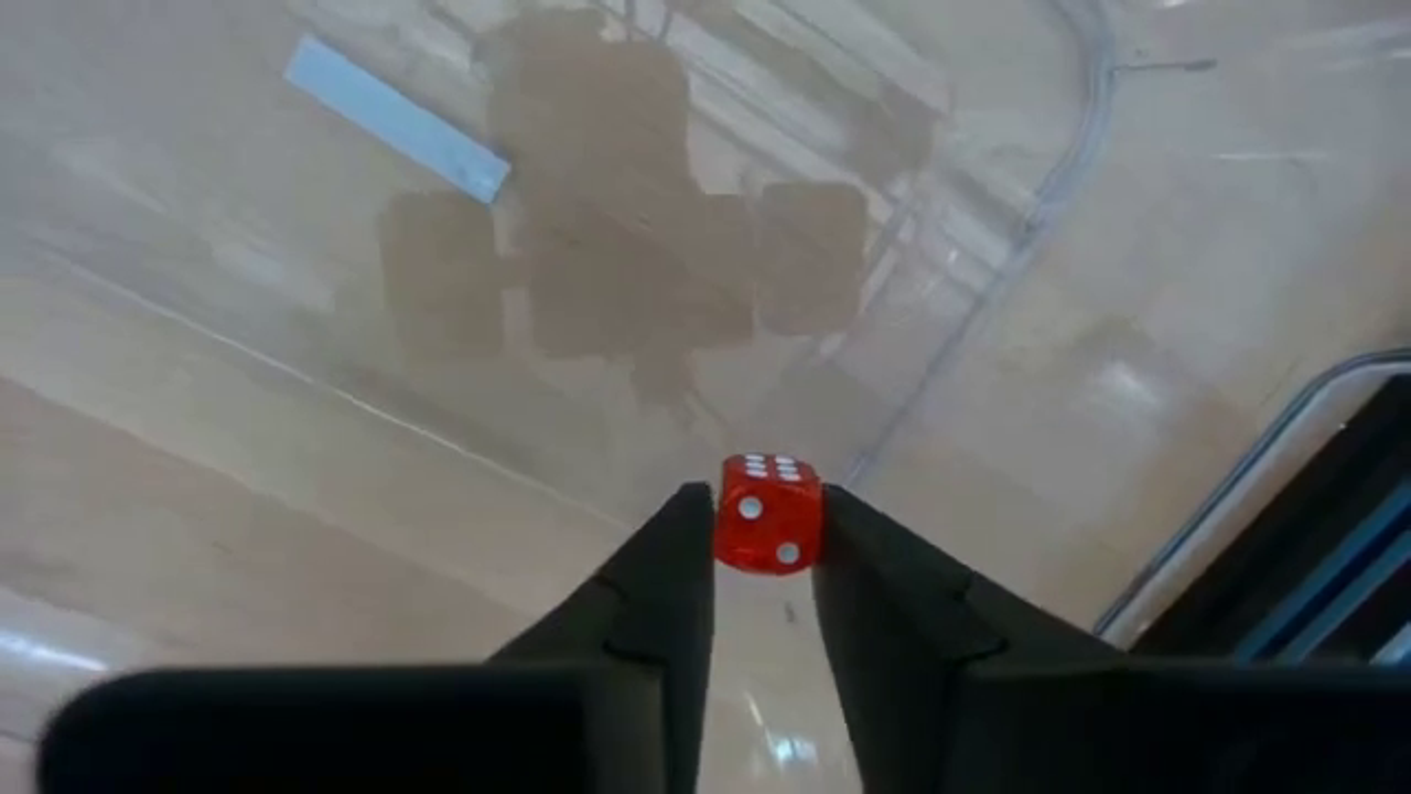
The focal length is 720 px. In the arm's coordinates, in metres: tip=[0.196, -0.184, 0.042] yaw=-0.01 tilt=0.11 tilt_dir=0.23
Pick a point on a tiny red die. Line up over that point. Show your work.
Tiny red die: at (770, 512)
Where the gripper would land: (768, 520)
Error right in the image: about -0.002 m
Error up in the image: about 0.007 m
Image right, in the arm's axes = (cos(yaw), sin(yaw)) = (cos(-0.01), sin(-0.01)) = (1.000, -0.010)
Image up, in the arm's axes = (-sin(yaw), cos(yaw)) = (0.010, 1.000)
Move = error right * image right + error up * image up = -0.002 * (1.000, -0.010) + 0.007 * (0.010, 1.000) = (-0.002, 0.007) m
Target = tip + move = (0.196, -0.184) + (-0.002, 0.007) = (0.194, -0.177) m
Distance to move = sqrt((-0.002)^2 + 0.007^2) = 0.007 m
Lined up before moving (within 0.02 m)? 0.007 < 0.02, so yes
